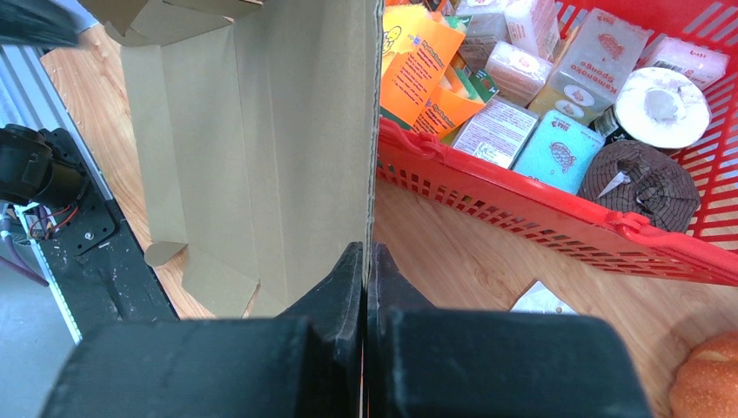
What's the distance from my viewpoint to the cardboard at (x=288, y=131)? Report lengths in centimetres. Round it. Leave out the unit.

30

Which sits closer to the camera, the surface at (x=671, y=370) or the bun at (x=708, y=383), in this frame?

bun at (x=708, y=383)

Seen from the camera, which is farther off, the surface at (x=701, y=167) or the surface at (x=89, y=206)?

surface at (x=89, y=206)

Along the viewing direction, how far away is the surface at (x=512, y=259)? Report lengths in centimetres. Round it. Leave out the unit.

49

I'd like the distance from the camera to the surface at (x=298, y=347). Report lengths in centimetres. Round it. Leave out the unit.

4

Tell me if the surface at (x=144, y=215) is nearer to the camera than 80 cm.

yes

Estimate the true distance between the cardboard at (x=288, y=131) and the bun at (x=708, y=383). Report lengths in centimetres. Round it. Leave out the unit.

47

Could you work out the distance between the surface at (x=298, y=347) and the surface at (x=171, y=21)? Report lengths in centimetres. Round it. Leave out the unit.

40

